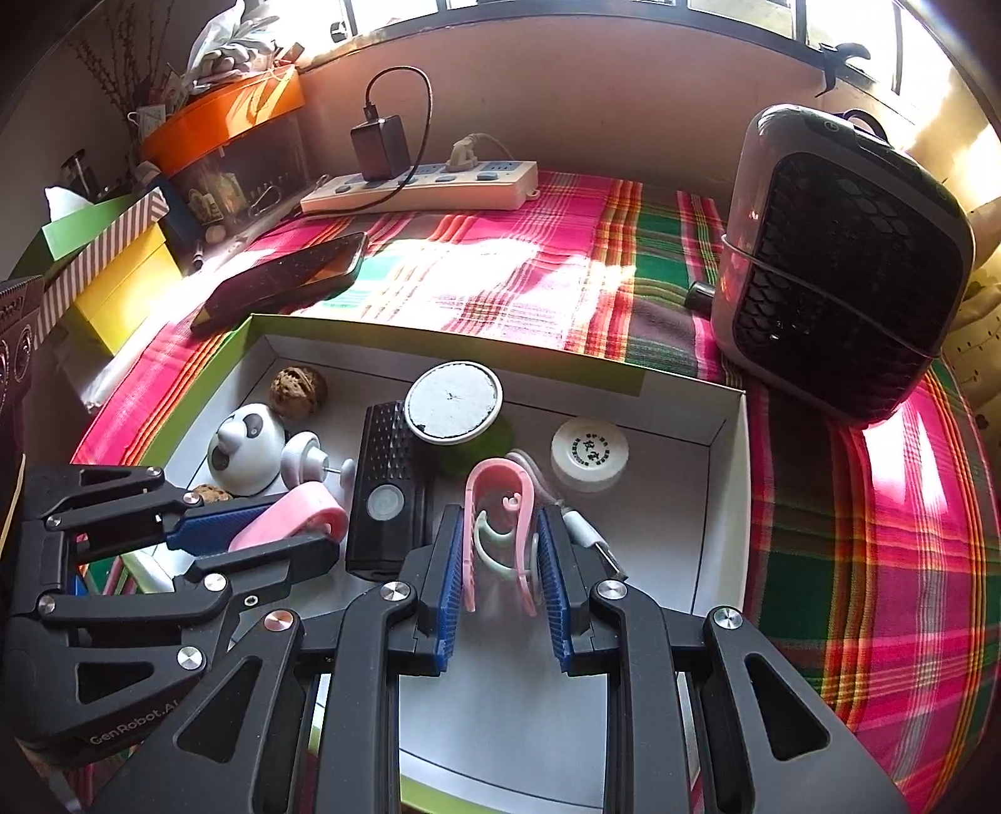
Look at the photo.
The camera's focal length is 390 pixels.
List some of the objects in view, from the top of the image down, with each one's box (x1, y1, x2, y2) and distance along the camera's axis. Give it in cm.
black power adapter: [350, 102, 412, 182], 28.8 cm
white power strip: [301, 161, 538, 213], 27.1 cm
black smartphone: [190, 232, 367, 337], 24.2 cm
white cardboard box: [143, 316, 750, 814], 9.1 cm
walnut: [269, 366, 328, 421], 15.4 cm
black remote control: [345, 401, 435, 582], 11.7 cm
white panda figurine: [208, 403, 285, 497], 14.3 cm

